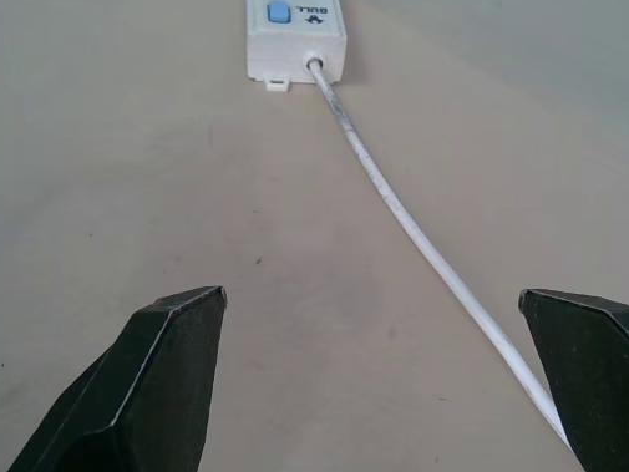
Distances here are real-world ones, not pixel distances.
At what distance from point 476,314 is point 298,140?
0.484 feet

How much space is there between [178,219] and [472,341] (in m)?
0.158

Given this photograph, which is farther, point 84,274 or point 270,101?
point 270,101

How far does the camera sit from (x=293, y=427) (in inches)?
7.76

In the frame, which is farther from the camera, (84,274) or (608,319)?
(84,274)

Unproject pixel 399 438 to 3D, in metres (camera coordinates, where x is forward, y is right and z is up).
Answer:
(0.200, 0.035, -0.085)

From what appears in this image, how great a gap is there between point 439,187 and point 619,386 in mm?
216

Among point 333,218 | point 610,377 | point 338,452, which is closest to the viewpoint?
point 610,377

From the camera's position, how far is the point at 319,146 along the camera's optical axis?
30.0 centimetres

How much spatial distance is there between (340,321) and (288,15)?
0.179 metres

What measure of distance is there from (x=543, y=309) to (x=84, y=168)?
9.65 inches

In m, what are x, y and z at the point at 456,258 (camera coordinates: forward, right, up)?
(0.250, 0.073, -0.012)

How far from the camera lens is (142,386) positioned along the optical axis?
6.4 cm

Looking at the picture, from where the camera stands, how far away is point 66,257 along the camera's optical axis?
23.2 cm

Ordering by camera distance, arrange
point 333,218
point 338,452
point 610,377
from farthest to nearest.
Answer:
point 333,218 → point 338,452 → point 610,377

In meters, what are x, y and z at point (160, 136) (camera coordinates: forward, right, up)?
(0.288, -0.088, 0.057)

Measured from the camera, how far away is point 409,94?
1.063 ft

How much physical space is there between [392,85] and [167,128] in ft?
0.481

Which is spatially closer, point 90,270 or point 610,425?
point 610,425

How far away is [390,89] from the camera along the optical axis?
0.324 meters

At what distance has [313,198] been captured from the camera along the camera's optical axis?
274mm

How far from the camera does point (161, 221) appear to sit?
9.93 inches

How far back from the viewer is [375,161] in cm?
28.2
